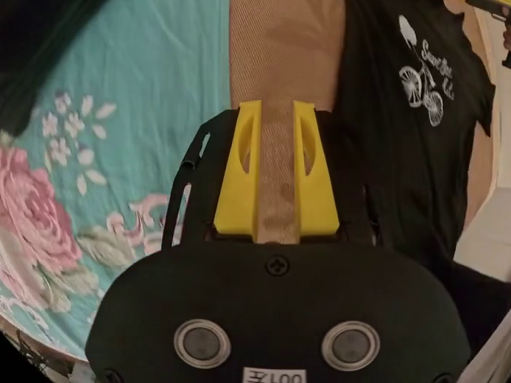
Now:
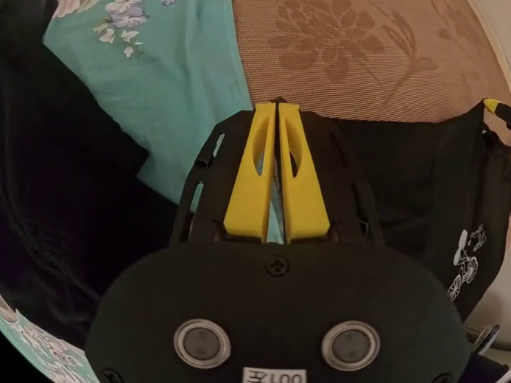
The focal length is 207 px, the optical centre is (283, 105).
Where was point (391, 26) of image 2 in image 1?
out of view
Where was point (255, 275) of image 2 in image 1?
on the gripper
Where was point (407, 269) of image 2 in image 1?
on the gripper
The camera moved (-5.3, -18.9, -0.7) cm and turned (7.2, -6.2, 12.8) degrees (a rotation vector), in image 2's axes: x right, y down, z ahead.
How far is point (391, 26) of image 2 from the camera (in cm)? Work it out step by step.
Match in image 1: out of view, so can't triangulate
Depth by eye: about 32.9 cm
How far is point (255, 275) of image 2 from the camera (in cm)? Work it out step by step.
Match in image 1: it moves with the camera, so can't triangulate
Depth by eye: about 4.4 cm
